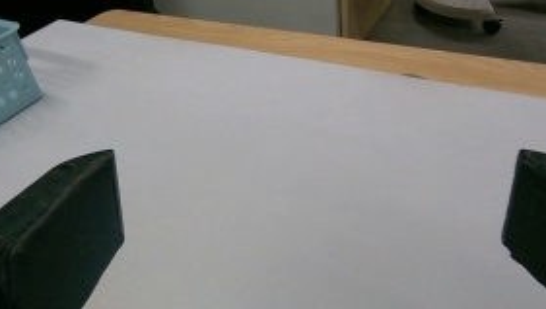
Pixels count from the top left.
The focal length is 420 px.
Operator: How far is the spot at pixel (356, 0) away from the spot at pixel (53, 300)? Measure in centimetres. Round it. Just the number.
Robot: 164
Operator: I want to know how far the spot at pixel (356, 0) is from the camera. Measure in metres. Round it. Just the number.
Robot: 1.56
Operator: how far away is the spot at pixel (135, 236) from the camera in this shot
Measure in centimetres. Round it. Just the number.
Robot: 30
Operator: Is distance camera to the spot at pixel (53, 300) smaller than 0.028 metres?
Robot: No
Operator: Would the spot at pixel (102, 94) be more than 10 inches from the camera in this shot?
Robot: Yes
